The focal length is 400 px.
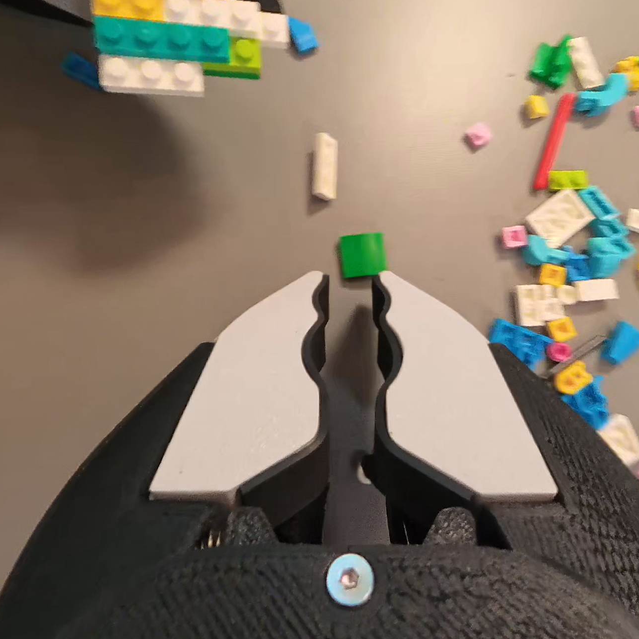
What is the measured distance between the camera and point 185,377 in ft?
0.285

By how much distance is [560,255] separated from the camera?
0.149m

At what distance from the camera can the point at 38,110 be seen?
15.2 cm

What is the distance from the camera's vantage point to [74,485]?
0.069 meters

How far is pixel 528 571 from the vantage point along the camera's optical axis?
4.9 centimetres

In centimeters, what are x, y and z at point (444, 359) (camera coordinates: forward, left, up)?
(8.7, -2.8, -0.8)

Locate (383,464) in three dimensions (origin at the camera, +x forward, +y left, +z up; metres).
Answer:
(0.074, -0.013, -0.026)

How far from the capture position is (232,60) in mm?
109

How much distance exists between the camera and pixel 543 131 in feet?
0.531

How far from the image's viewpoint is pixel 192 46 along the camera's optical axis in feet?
0.344

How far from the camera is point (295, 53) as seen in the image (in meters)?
0.160

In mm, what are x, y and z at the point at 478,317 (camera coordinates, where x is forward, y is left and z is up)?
(153, -64, 1)

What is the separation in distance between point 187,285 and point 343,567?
0.117m
